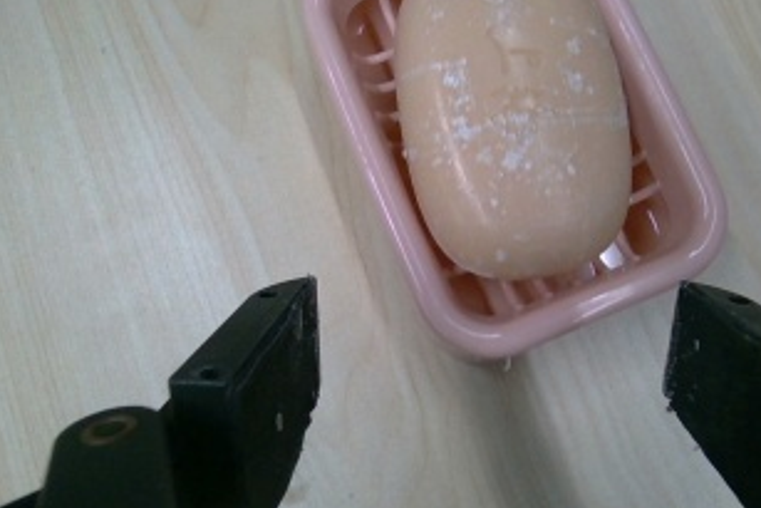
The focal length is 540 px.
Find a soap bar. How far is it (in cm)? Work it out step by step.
Pixel: (511, 105)
Edges: (402, 133), (624, 114)
Size in pixels = sqrt((624 - 402)^2 + (133 - 114)^2) = 223 px
Actual size: about 5.6 cm
Depth = focal length * actual size / size in pixels = 540 * 5.6 / 223 = 13.6 cm
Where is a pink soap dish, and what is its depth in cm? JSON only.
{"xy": [494, 315], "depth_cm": 13.7}
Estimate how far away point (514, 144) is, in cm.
12.8
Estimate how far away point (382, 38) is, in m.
0.151
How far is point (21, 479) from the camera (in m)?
0.160
